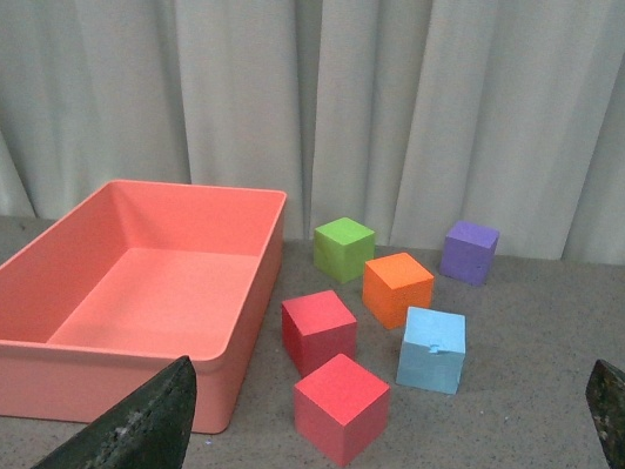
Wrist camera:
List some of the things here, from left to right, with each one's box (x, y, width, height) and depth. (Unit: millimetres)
1. red cube: [282, 290, 75, 87], 461 mm
2. pink cube: [294, 354, 96, 113], 380 mm
3. green cube: [314, 217, 61, 66], 603 mm
4. orange cube: [363, 253, 72, 76], 530 mm
5. blue cube: [396, 307, 69, 87], 451 mm
6. purple cube: [439, 221, 60, 65], 629 mm

